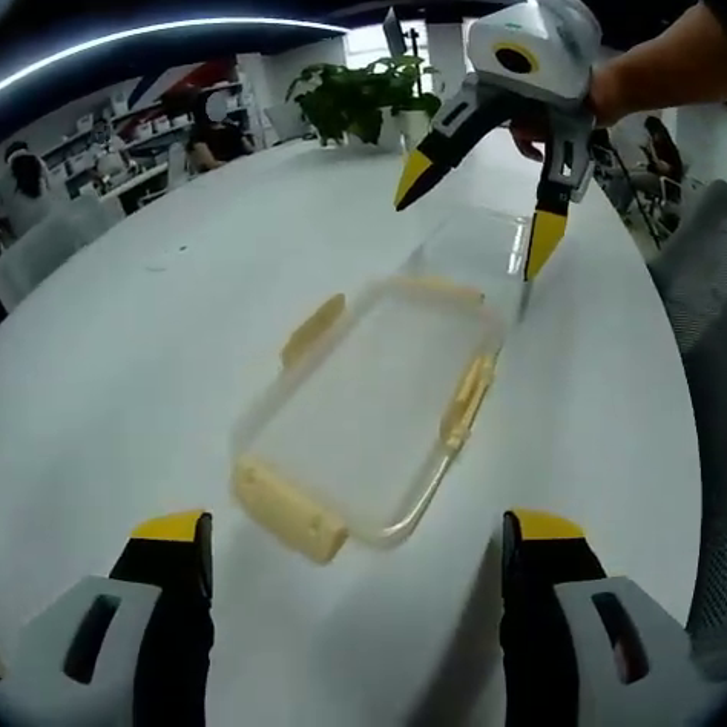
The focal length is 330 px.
I'm wondering whether the food container at (344, 450) is less wide than 0.2 metres.
yes
Give me the direct distance from the green plant at (341, 98) to the food container at (344, 450). Report lengths in meters. Just the number.
0.753
depth from camera for the green plant at (341, 98)
Report lengths in meters. Just the number.
0.553
I'd like the distance from the camera to the food container at (344, 450). Report lengths in meters. Just the number.
0.165
